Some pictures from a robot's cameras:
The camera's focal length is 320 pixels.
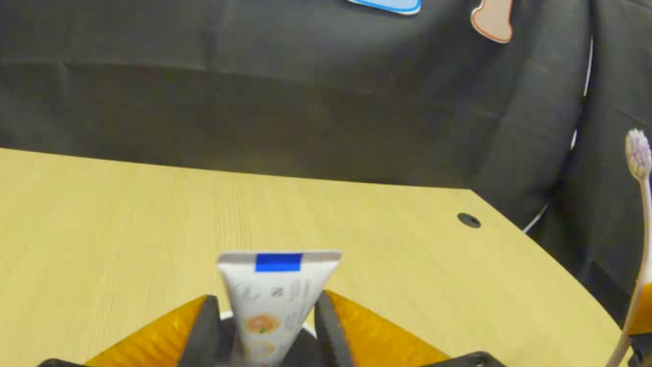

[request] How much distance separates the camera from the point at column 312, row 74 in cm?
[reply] Around 56.8cm.
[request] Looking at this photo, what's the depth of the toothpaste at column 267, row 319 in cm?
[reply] Around 11.6cm.
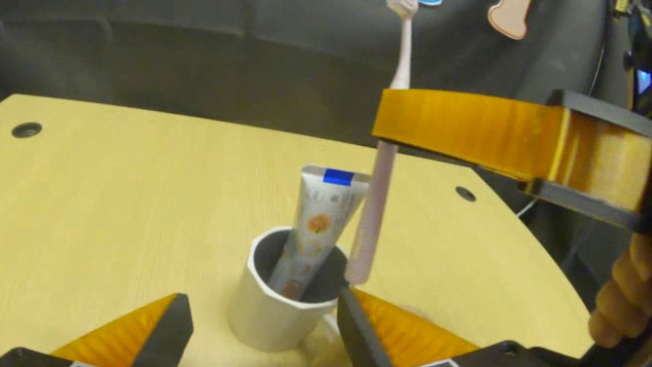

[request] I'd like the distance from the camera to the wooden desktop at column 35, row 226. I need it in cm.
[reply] Around 24.2cm.
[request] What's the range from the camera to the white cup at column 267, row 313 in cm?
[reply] Around 21.3cm.
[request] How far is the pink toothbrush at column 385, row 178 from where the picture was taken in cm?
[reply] Around 16.4cm.
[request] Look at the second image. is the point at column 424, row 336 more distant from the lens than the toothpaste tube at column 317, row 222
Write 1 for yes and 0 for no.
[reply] 0
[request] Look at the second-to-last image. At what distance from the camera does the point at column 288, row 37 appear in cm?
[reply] Around 52.4cm.
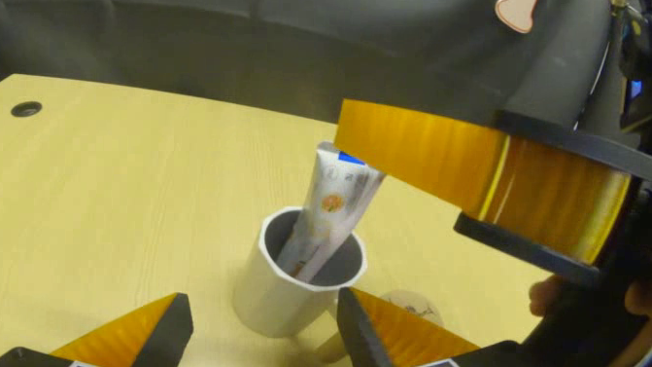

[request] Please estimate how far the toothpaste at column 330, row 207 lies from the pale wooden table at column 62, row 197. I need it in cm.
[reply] Around 31.2cm.
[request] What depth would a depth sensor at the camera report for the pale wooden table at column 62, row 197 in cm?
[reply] Around 26.8cm.
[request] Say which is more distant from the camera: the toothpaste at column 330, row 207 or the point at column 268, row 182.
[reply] The point at column 268, row 182.
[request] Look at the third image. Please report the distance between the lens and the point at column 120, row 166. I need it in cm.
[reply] Around 34.8cm.
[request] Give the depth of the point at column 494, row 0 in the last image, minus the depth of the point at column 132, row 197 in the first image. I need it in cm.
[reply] 14.3cm.
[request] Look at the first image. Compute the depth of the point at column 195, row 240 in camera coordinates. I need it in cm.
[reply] Around 36.9cm.
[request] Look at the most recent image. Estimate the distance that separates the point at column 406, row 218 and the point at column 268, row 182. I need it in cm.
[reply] Around 23.9cm.
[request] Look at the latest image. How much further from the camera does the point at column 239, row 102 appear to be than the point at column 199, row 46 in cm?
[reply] Around 9.5cm.
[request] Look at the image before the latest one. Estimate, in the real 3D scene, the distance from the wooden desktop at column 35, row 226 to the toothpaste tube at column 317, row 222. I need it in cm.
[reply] Around 33.4cm.
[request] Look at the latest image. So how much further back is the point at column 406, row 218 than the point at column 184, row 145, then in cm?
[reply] Around 6.8cm.
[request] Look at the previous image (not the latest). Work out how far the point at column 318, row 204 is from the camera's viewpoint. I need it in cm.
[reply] Around 18.5cm.
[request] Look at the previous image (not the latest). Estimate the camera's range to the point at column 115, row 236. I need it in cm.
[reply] Around 29.1cm.
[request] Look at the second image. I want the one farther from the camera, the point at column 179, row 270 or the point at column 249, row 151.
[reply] The point at column 249, row 151.
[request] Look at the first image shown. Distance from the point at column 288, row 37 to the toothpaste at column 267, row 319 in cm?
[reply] Around 55.6cm.
